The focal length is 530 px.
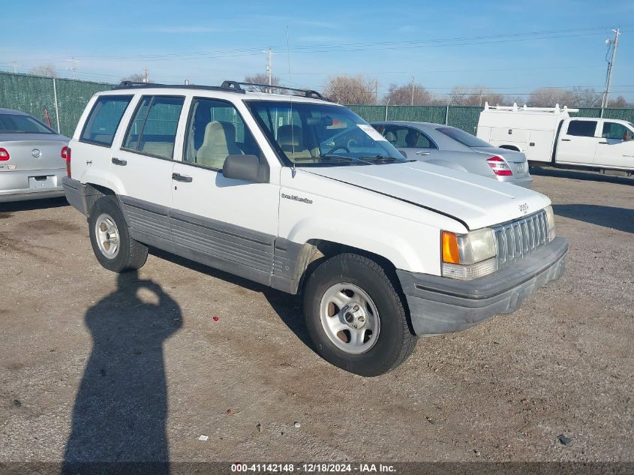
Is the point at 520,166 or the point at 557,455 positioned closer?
the point at 557,455

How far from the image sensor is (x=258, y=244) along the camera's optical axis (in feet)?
13.9

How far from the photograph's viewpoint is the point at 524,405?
350cm

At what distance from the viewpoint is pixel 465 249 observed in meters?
3.32

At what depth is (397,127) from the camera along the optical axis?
10.3 metres

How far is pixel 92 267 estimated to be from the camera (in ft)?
19.8

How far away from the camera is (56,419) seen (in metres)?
3.18

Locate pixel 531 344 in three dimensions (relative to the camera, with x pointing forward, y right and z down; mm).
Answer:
(4430, 1780, 884)

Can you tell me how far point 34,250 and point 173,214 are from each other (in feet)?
9.32

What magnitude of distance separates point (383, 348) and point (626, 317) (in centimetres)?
281

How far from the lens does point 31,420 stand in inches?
124

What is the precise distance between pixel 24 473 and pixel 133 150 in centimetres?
332

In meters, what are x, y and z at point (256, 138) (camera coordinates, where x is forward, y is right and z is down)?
(4.25, -0.48, -0.79)

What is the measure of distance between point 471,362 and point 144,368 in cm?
244

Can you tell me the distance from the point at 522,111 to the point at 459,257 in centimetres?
1618

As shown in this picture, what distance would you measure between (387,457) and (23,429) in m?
2.08

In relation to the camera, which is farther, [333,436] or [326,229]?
[326,229]

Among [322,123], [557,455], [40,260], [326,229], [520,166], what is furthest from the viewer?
[520,166]

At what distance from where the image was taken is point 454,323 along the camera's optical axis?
334 cm

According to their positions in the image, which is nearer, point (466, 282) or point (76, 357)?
point (466, 282)

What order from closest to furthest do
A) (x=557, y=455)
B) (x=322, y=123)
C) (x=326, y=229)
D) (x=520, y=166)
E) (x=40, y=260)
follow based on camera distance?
(x=557, y=455) → (x=326, y=229) → (x=322, y=123) → (x=40, y=260) → (x=520, y=166)

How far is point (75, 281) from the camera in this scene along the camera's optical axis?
5.55m

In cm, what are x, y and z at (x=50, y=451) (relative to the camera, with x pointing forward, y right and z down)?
(289, -144, 116)
